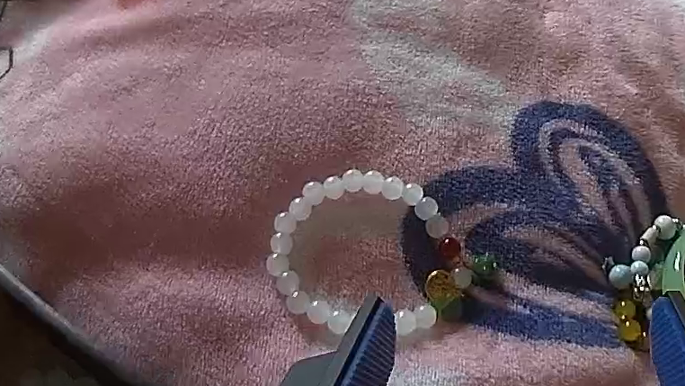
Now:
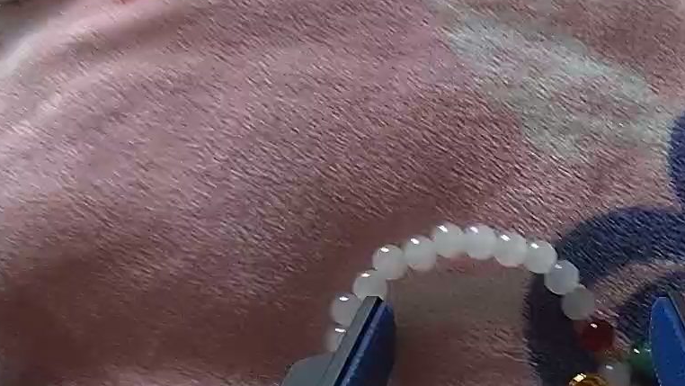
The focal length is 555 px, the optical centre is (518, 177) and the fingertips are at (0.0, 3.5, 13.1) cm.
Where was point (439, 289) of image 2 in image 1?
[345, 211]
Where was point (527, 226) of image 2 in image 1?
[405, 174]
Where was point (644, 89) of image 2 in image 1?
[498, 87]
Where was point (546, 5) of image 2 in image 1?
[432, 26]
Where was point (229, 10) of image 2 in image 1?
[208, 20]
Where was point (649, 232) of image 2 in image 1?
[491, 184]
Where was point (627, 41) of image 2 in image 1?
[490, 53]
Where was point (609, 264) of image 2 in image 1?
[460, 203]
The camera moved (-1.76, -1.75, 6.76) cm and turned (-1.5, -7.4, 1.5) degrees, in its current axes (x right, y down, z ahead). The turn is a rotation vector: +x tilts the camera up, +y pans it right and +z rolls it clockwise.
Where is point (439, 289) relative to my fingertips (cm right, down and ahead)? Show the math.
Same point in image 1: (345, 211)
Lens distortion: small
Without the rotation = (345, 211) rotated by (1.5, 7.4, -1.5) degrees = (422, 199)
Parallax in y = 199 - 289 = -90 px
Pixels from centre = 199 - 177 = 22 px
Depth = (focal length × move down - pixels from centre × move ahead) / parallax = (555 × (-1.75) - 22 × 6.76) / (-90) = (-971.25 - 148.72) / (-90) = -1119.97 / (-90) = 12.4 cm
Right of the camera = (x - centre x) × depth / focal length = (439 - 518) × 12.4 / 555 = -1.8 cm
Down from the camera = (y - centre y) × depth / focal length = (289 - 177) × 12.4 / 555 = 2.5 cm
From the fingertips = (right, down, depth) - fingertips = (-1.8, 2.5, 12.4) - (0.0, 3.5, 13.1) = (-1.8, -1.0, -0.7) cm
If I closed now, would that point be between the fingertips? maybe
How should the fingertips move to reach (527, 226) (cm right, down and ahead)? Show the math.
Same point in image 1: (405, 174)
Lens distortion: small
Without the rotation = (405, 174) rotated by (1.5, 7.4, -1.5) degrees = (478, 162)
Parallax in y = 162 - 226 = -64 px
Pixels from centre = 162 - 177 = -15 px
Depth = (focal length × move down - pixels from centre × move ahead) / parallax = (555 × (-1.75) - (-15) × 6.76) / (-64) = (-971.25 - (-101.4)) / (-64) = -869.85 / (-64) = 13.6 cm
Right of the camera = (x - centre x) × depth / focal length = (527 - 518) × 13.6 / 555 = 0.2 cm
Down from the camera = (y - centre y) × depth / focal length = (226 - 177) × 13.6 / 555 = 1.2 cm
From the fingertips = (right, down, depth) - fingertips = (0.2, 1.2, 13.6) - (0.0, 3.5, 13.1) = (0.2, -2.3, 0.5) cm
If I closed now, would that point be between the fingertips? no
